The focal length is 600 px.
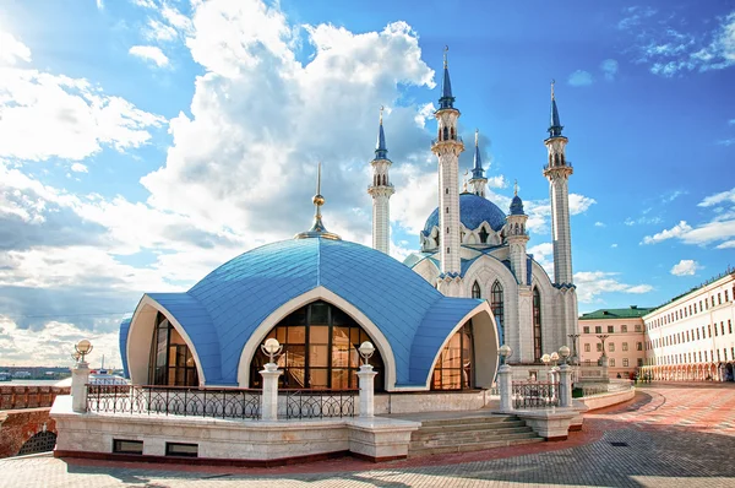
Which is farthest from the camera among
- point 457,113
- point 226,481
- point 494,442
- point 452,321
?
point 457,113

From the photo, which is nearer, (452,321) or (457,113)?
(452,321)

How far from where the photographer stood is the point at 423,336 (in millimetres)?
17031

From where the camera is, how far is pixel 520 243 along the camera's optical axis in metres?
47.0

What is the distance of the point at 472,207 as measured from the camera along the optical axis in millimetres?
55344

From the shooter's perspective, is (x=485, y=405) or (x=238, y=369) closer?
(x=238, y=369)

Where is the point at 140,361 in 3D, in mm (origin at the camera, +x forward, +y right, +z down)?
(18297, -6922, 3564)

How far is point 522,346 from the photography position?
4544cm

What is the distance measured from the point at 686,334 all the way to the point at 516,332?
23.8 metres

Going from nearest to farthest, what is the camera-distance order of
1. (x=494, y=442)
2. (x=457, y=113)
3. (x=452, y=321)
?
(x=494, y=442) < (x=452, y=321) < (x=457, y=113)

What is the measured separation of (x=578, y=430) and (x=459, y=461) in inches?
246

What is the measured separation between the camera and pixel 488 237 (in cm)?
5356

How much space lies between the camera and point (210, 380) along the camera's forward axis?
1530cm

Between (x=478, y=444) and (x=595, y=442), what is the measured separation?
348cm

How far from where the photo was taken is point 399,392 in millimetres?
16078

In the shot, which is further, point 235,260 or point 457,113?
point 457,113

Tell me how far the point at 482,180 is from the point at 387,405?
2071 inches

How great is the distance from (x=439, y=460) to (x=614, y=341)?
73.8m

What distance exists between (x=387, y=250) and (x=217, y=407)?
122 feet

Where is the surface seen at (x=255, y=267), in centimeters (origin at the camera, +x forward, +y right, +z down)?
(1844, -344, 73)

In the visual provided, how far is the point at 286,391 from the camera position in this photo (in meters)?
14.5

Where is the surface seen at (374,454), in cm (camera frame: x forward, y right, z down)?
(1223, 14, 428)

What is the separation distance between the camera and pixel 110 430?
1355 centimetres
